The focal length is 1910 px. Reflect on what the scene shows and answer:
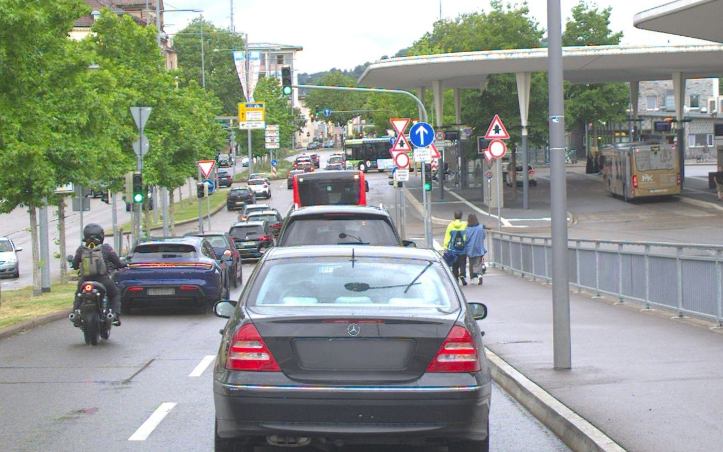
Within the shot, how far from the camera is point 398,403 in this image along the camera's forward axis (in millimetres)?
10720

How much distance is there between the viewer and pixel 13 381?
18.8m

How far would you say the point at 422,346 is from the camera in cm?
1086

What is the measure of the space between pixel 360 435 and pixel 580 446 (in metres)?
2.88

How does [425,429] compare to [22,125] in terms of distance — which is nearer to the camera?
[425,429]

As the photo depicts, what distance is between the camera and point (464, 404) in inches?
425

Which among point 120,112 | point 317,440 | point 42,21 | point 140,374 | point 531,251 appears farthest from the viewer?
point 120,112

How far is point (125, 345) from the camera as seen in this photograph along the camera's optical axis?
79.9ft

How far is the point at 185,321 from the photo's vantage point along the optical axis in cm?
3039

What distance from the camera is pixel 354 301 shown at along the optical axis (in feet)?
37.3

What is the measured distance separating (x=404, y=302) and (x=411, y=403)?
1076 millimetres

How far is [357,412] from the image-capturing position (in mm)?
10732

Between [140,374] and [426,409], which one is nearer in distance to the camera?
[426,409]

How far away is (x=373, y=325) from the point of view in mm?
10850

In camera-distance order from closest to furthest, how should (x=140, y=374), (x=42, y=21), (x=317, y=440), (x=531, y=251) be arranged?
(x=317, y=440)
(x=140, y=374)
(x=42, y=21)
(x=531, y=251)

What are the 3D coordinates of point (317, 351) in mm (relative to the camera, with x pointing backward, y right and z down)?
(-10761, -249, 706)

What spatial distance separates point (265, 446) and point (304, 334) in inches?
37.2

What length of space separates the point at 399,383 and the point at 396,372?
0.07m

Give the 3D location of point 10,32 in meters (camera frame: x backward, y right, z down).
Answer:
(-32.23, -5.92, -3.24)

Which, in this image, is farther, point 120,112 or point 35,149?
point 120,112

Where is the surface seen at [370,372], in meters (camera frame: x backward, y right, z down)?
(-10.82, 0.05, 0.83)

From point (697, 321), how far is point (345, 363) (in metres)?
14.4

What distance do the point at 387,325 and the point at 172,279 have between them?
22566mm
